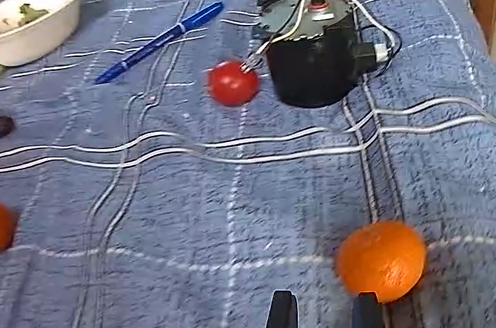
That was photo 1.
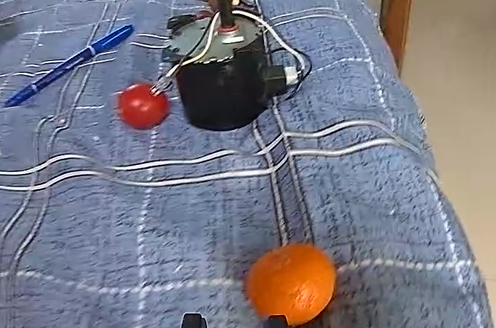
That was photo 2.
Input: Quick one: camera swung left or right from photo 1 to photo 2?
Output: right
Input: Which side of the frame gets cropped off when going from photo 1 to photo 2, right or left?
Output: left
